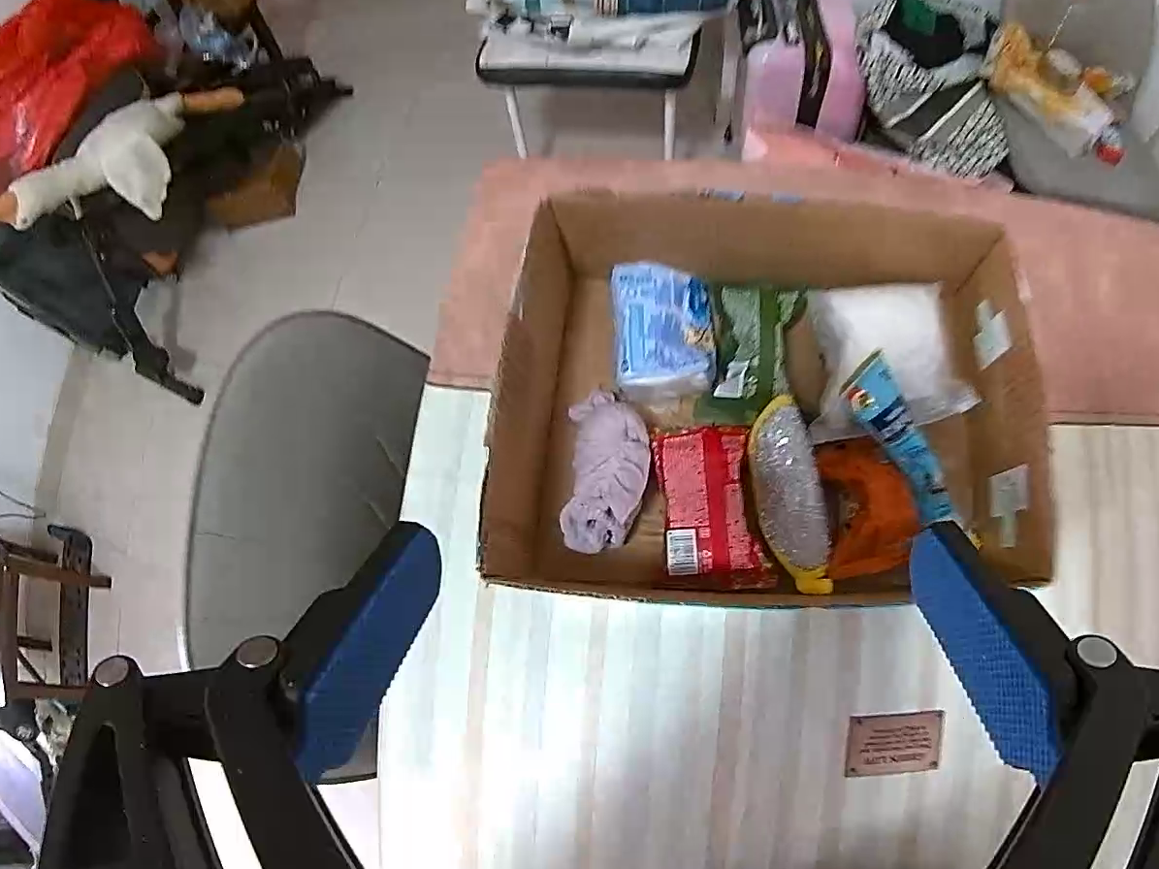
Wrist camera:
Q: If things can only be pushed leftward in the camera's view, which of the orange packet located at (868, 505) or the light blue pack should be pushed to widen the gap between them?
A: The light blue pack.
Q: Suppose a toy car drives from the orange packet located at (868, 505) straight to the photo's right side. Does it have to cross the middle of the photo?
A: No.
